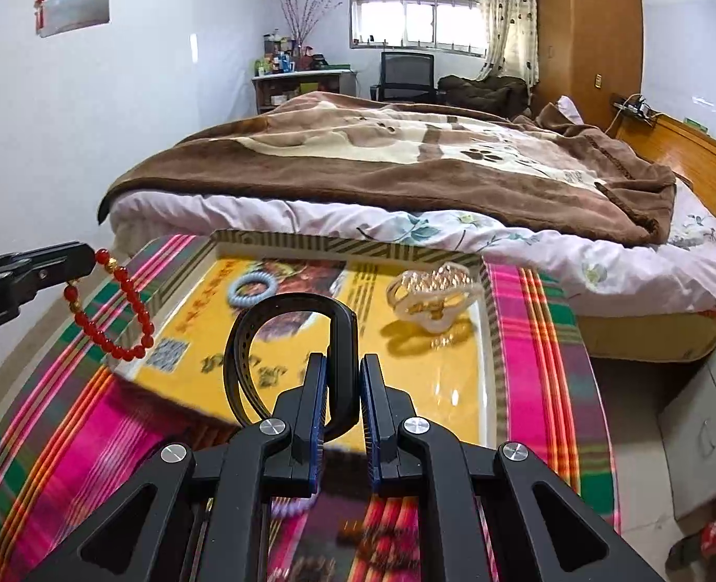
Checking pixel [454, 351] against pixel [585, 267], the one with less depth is pixel [454, 351].
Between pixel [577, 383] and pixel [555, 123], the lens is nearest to pixel [577, 383].
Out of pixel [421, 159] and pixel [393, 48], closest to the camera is pixel [421, 159].
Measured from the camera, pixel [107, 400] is 21.8 cm away.
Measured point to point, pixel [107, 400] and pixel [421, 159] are 86.9 cm apart.
